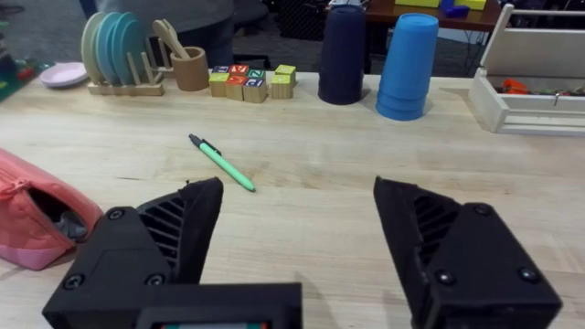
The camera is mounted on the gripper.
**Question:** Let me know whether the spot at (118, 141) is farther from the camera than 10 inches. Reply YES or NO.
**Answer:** YES.

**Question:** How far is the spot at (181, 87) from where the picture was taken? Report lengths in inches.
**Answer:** 23.0

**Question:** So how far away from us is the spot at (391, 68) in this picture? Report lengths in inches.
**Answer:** 18.9

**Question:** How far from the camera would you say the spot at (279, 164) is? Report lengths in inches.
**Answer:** 17.1

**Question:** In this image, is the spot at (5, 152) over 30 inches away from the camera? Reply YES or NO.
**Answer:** NO.

